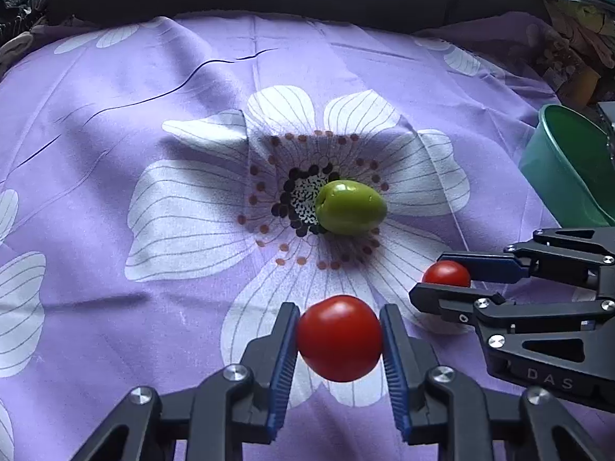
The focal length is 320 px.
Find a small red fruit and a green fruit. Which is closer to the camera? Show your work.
Small red fruit: at (338, 333), depth ~ 10.1 cm
Green fruit: at (349, 208), depth ~ 18.3 cm
Comparison: 10.1 < 18.3
Closer: small red fruit
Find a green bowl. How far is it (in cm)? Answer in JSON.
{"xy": [567, 165], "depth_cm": 19.5}
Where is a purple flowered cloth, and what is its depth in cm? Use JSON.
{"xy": [120, 222], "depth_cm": 14.7}
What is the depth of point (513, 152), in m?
0.308
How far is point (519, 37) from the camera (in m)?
0.500
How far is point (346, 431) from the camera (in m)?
0.126
